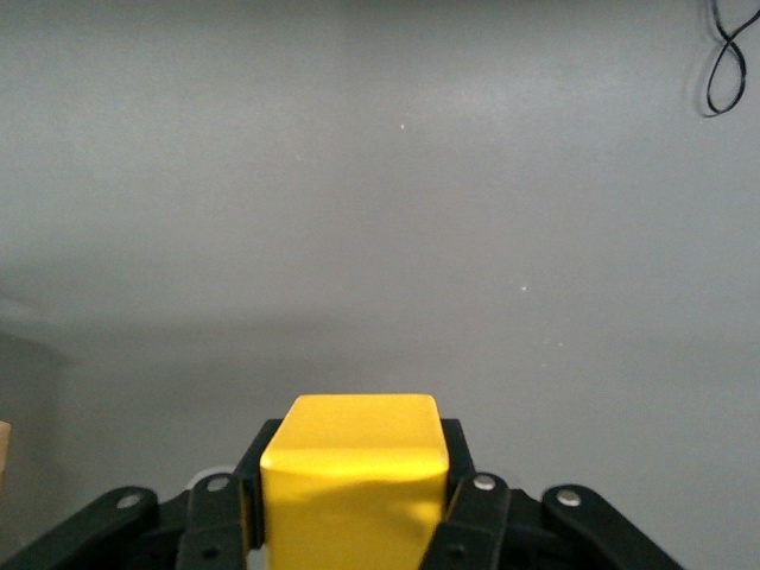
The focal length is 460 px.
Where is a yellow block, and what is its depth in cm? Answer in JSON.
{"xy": [354, 466], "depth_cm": 11.4}
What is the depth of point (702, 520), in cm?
61.2
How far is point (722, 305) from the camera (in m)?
0.54
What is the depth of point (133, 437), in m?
0.61
